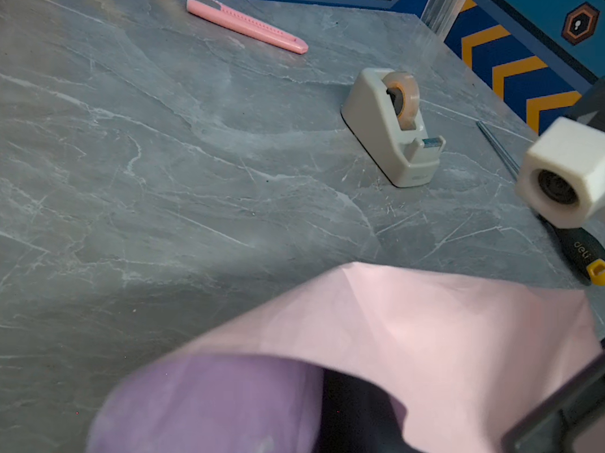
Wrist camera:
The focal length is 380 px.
Suppose this photo were printed on window glass so it reads correctly from indoors. Seen from indoors, is the beige tape dispenser to the right or left of the pink cutter?
Answer:
right
After flipping this image so top swaps with bottom, is the pink cutter on the right or left?
Answer:
left
Cropping slivers off the image's upper edge, which object is lost sooner, the beige tape dispenser or the pink cutter?
Answer:
the pink cutter
With y measured downward from the top of the image, whose center has the lower y number, the pink cutter or the beige tape dispenser?
Answer:
the pink cutter
